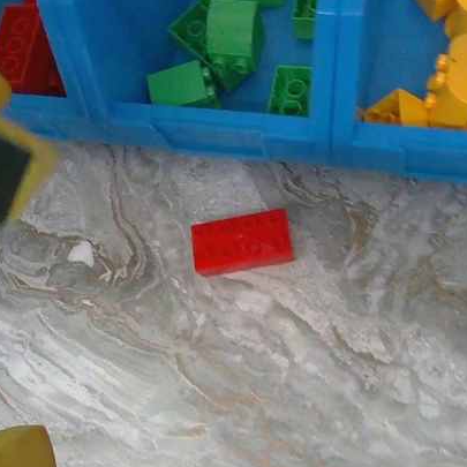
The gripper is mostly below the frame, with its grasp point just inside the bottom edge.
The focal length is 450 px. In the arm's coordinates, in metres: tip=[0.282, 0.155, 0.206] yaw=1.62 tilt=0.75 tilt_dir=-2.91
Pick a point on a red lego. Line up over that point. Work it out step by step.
Red lego: at (241, 242)
Where the gripper would land: (329, 421)
Gap right in the image ~ -0.049 m
Gap up in the image ~ 0.111 m
Image right, in the arm's axes = (cos(yaw), sin(yaw)) = (cos(1.62), sin(1.62)) = (-0.049, 0.999)
Image up, in the arm's axes = (-sin(yaw), cos(yaw)) = (-0.999, -0.049)
Move = gap right * image right + gap up * image up = -0.049 * (-0.049, 0.999) + 0.111 * (-0.999, -0.049) = (-0.108, -0.054) m
New position = tip + move = (0.282, 0.155) + (-0.108, -0.054) = (0.174, 0.101) m
Length of the move = sqrt((-0.108)**2 + (-0.054)**2) = 0.121 m
Lined up already (within 0.02 m)? 0.121 >= 0.02, so no
